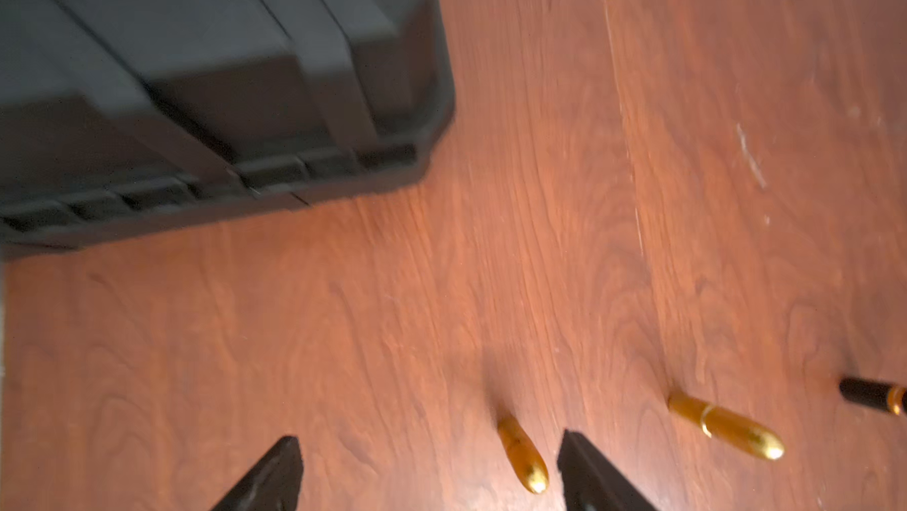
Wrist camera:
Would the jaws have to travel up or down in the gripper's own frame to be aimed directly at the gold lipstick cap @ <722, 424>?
Down.

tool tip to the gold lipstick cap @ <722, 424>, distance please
22.7 centimetres.

